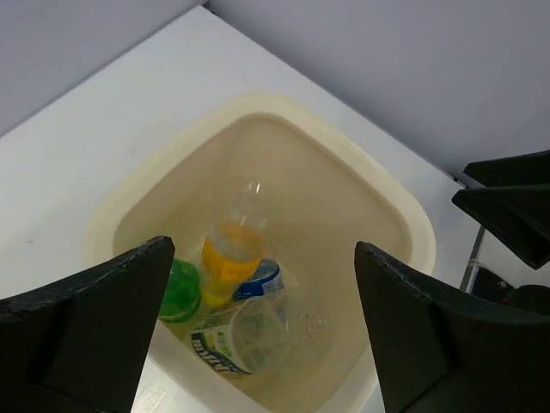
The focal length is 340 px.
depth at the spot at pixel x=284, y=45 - 69 cm
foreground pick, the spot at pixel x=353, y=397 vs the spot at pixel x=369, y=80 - the spot at pixel x=353, y=397
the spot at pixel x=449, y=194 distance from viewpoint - 64 cm
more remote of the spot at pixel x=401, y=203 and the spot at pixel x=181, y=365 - the spot at pixel x=401, y=203
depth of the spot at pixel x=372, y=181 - 28 cm
